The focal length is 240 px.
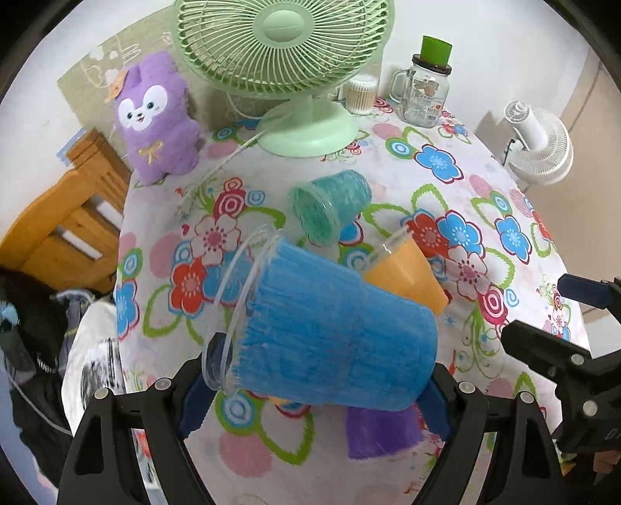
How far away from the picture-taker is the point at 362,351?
75 millimetres

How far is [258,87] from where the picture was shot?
198mm

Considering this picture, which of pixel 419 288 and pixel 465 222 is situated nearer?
pixel 419 288

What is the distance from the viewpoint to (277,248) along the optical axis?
0.085 meters

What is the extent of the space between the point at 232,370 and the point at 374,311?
0.053 metres

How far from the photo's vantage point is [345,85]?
1.128ft

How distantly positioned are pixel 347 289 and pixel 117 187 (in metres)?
0.507

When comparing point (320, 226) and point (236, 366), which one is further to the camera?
point (320, 226)

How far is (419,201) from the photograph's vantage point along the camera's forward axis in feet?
0.972

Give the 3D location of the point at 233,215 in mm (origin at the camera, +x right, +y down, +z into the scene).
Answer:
(-105, -73, 297)

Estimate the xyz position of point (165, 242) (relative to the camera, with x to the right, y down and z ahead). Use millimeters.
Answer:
(-207, -40, 287)

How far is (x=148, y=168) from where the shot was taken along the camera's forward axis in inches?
11.60

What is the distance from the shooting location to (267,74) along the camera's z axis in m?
0.174

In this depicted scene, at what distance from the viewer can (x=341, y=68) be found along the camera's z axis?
0.186m

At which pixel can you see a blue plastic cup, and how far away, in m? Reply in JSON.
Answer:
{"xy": [330, 330], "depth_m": 0.073}

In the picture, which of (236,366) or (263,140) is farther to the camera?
(263,140)

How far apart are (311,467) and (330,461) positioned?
0.069ft

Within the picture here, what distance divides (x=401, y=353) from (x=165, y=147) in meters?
0.393
